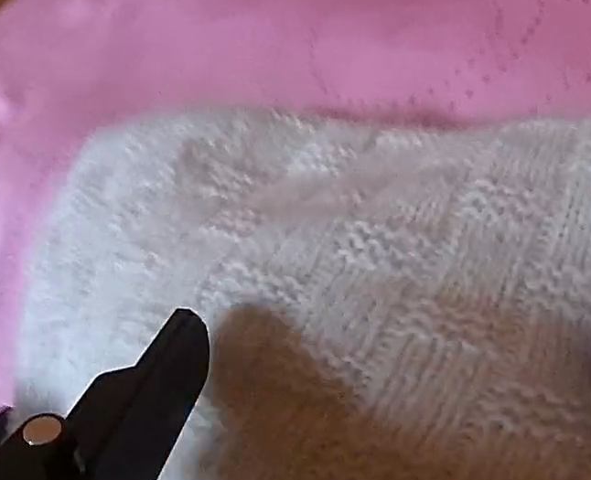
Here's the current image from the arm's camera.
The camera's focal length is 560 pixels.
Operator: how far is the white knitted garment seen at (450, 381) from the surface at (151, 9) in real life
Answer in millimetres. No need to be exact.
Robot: 366
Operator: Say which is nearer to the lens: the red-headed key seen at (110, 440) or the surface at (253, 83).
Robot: Not in frame
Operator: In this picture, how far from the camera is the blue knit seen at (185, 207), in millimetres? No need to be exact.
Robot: No blue knit visible
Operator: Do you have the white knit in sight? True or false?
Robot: True
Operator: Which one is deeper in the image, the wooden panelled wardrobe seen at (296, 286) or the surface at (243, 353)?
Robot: Wooden panelled wardrobe not found
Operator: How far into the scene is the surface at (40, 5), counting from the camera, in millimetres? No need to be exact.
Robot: 498
